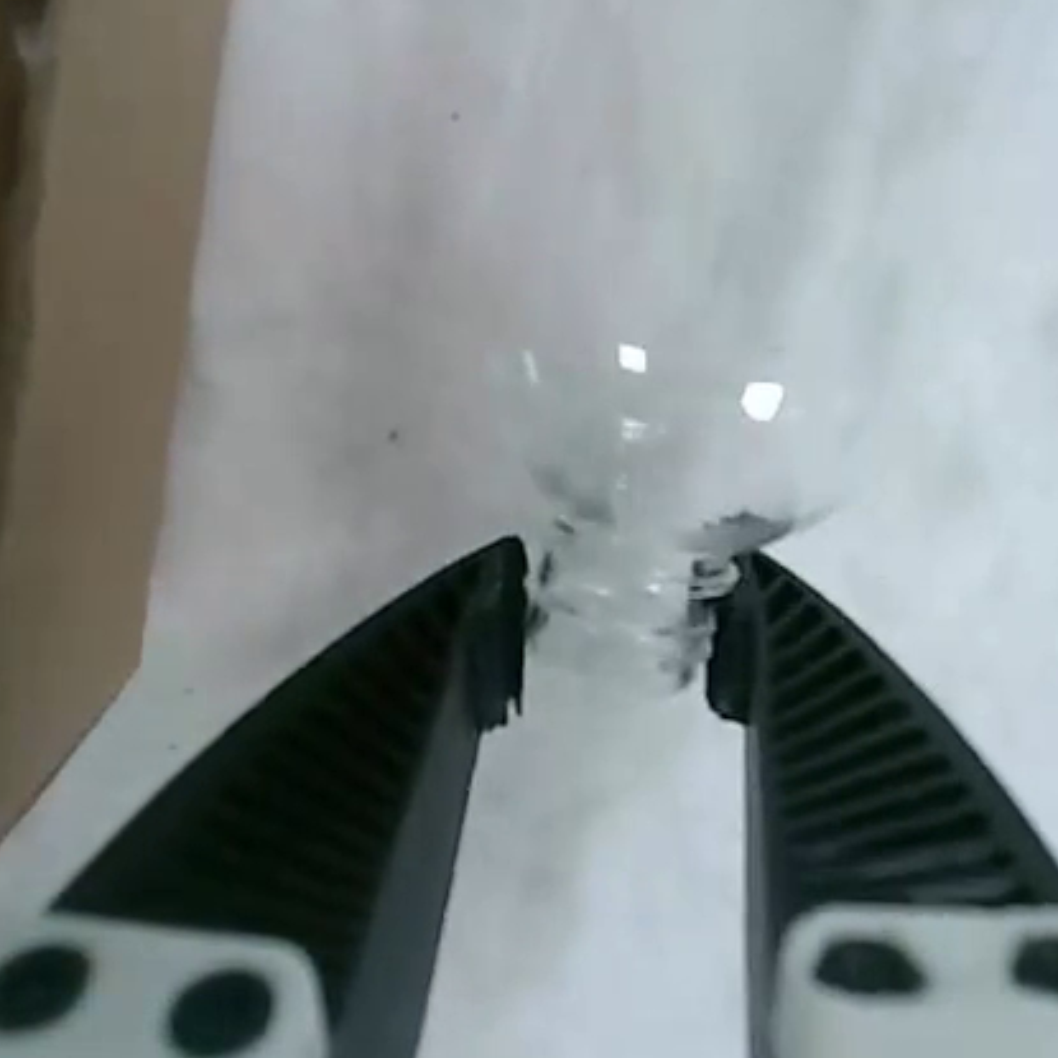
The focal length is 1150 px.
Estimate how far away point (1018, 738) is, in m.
0.160
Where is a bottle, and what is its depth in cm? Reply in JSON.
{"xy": [753, 31], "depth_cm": 14.2}
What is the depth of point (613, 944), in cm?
16.0
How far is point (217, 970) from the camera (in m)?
0.075
